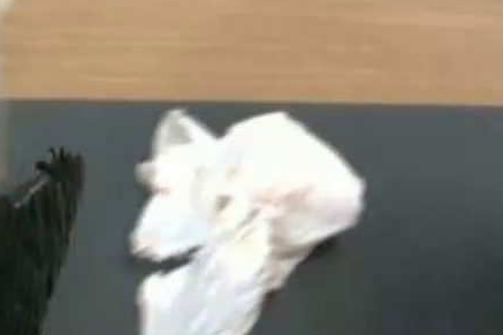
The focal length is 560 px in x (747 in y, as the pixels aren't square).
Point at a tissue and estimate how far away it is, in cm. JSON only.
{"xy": [237, 218], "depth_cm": 21.7}
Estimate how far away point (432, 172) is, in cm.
27.9
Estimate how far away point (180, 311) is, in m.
0.206
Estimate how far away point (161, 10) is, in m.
0.341
